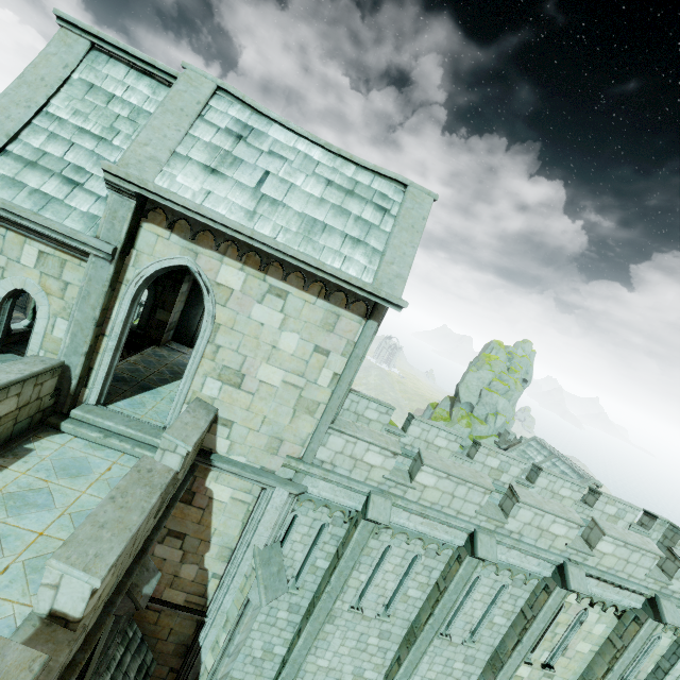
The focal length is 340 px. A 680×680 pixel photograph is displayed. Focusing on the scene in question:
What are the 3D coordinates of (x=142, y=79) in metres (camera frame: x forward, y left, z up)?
(8.62, 5.00, 6.61)

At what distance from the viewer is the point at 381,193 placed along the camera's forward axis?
8508 millimetres

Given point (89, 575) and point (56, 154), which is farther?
point (56, 154)

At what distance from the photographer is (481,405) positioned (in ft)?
159

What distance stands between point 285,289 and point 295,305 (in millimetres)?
460

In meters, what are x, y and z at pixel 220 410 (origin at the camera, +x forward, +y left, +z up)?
(8.76, 3.08, -1.82)

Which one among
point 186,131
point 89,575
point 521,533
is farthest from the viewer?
point 521,533

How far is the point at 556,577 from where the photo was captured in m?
10.5

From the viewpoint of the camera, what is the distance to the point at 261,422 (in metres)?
8.91

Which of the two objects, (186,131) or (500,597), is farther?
(500,597)

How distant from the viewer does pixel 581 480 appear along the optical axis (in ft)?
106

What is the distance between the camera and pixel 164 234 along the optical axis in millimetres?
7797

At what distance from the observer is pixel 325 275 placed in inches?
299

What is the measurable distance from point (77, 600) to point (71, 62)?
11.1 m

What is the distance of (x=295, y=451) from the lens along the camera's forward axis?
9.16m

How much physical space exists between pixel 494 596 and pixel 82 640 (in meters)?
11.7

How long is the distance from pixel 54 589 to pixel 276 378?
540 cm

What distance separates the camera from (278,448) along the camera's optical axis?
9102 millimetres

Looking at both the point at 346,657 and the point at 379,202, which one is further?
the point at 346,657

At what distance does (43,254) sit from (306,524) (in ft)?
31.3

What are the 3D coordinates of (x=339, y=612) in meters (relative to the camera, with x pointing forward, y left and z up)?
(10.62, 0.02, -8.51)

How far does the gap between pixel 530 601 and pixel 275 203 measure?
14.1 metres

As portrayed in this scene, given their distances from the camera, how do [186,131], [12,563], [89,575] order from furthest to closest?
[186,131] → [12,563] → [89,575]
